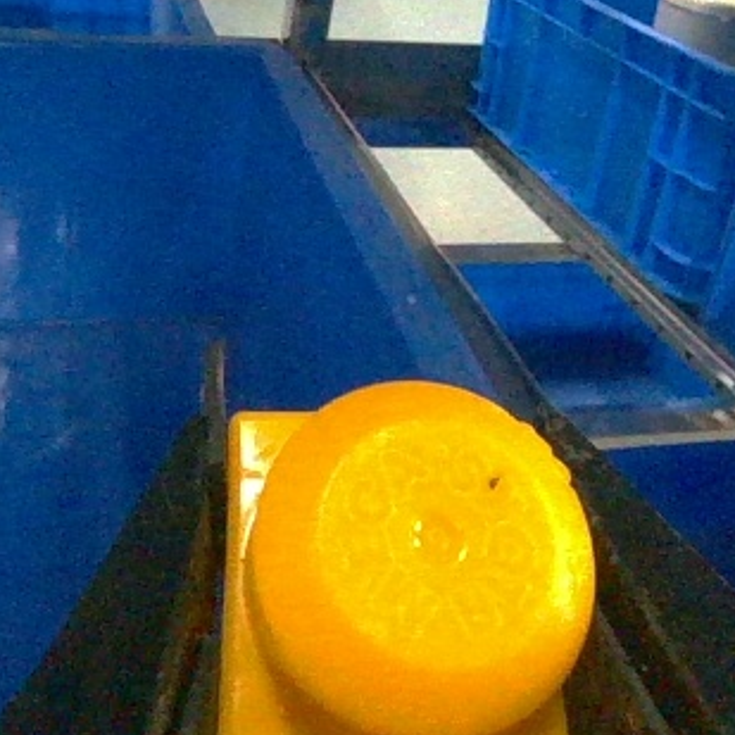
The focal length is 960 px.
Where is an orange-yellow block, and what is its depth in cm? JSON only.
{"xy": [410, 610], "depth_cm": 6.6}
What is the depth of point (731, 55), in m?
0.861
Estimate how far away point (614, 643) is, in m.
0.071
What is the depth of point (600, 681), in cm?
7.3
